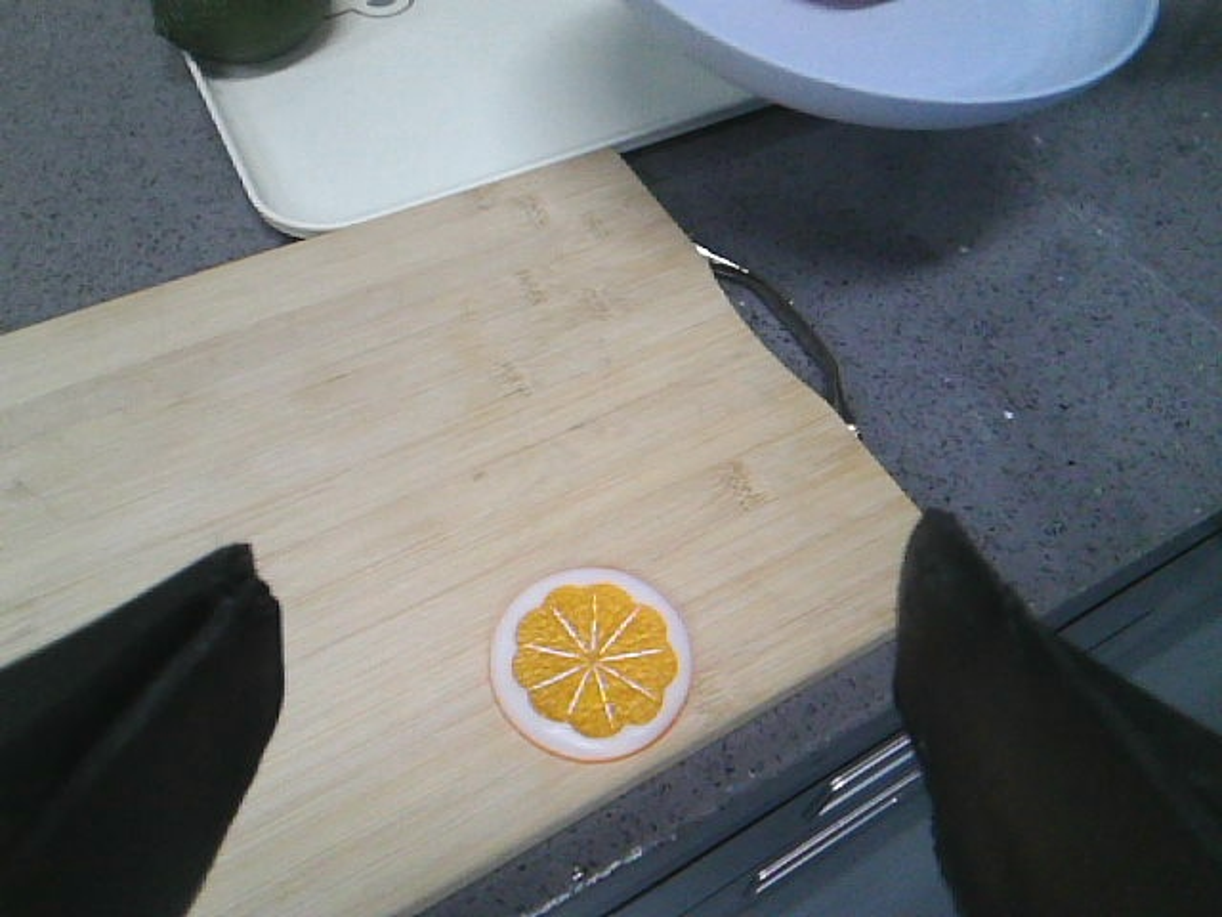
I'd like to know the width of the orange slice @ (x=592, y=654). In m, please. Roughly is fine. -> 0.06 metres.
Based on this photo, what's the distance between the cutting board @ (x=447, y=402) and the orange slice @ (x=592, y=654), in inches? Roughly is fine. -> 4 inches.
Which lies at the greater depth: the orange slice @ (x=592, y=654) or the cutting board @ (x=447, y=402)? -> The cutting board.
